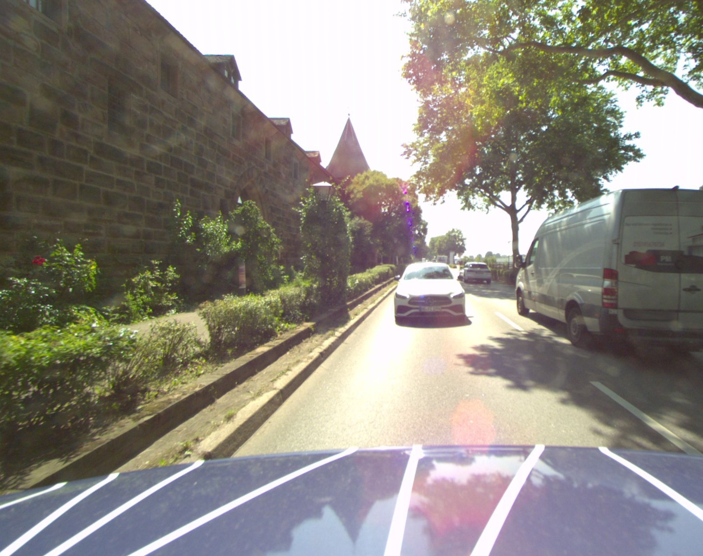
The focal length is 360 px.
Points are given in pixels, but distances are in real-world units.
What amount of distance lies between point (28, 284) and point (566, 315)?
976 cm

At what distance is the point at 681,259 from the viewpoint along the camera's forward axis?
12.0ft

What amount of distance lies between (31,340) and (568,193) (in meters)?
36.2

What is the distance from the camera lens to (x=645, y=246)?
3842mm

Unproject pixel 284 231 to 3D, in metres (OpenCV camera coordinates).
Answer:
(-3.87, -2.91, 23.58)

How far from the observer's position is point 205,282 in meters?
12.8

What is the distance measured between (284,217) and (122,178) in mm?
12243

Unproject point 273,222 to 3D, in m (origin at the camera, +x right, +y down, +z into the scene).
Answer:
(-4.21, -3.19, 21.82)

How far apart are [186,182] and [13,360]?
1262cm

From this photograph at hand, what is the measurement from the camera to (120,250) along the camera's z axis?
37.7 feet

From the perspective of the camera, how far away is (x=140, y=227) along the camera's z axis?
40.1 ft

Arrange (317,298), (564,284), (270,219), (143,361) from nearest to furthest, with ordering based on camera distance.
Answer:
1. (143,361)
2. (564,284)
3. (317,298)
4. (270,219)

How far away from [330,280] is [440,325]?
10.2 feet

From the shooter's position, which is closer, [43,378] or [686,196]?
[43,378]

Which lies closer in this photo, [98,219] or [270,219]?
[98,219]

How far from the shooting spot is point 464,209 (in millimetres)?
38966

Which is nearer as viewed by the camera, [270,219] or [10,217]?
[10,217]

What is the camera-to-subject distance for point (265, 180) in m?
20.7

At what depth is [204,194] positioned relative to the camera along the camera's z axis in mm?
15345

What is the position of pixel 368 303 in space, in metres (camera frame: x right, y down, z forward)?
(0.70, 0.90, 13.04)

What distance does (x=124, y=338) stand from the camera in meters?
7.82

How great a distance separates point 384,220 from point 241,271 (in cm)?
2356

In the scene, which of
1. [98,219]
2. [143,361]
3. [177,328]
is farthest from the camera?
[98,219]
